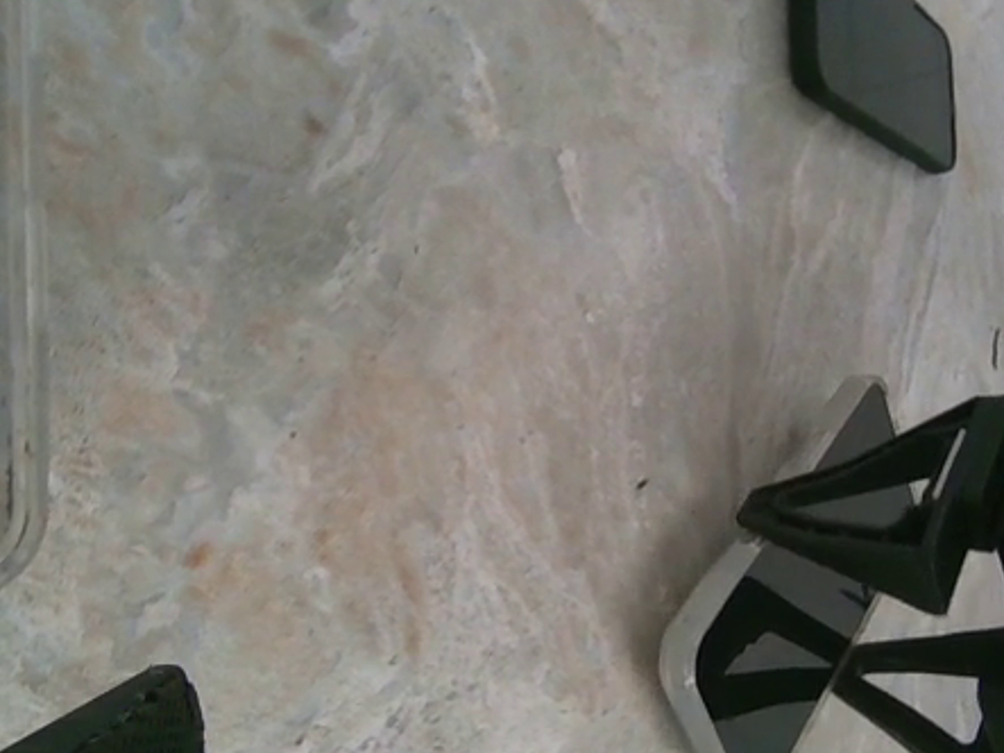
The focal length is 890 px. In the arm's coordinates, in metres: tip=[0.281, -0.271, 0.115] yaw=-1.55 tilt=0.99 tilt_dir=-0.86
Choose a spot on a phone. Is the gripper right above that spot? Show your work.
Phone: at (871, 55)
Where the gripper would land: (183, 616)
Offset right in the picture ~ 0.272 m
Offset up in the picture ~ 0.203 m
Picture right, in the arm's axes = (cos(yaw), sin(yaw)) = (cos(-1.55), sin(-1.55)) = (0.021, -1.000)
Picture up, in the arm's axes = (-sin(yaw), cos(yaw)) = (1.000, 0.021)
Move = offset right * picture right + offset up * picture up = 0.272 * (0.021, -1.000) + 0.203 * (1.000, 0.021) = (0.209, -0.268) m
Target = tip + move = (0.281, -0.271) + (0.209, -0.268) = (0.490, -0.539) m
Distance to move = sqrt(0.209**2 + (-0.268)**2) = 0.340 m
Lined up (within 0.02 m)? 0.340 >= 0.02, so no
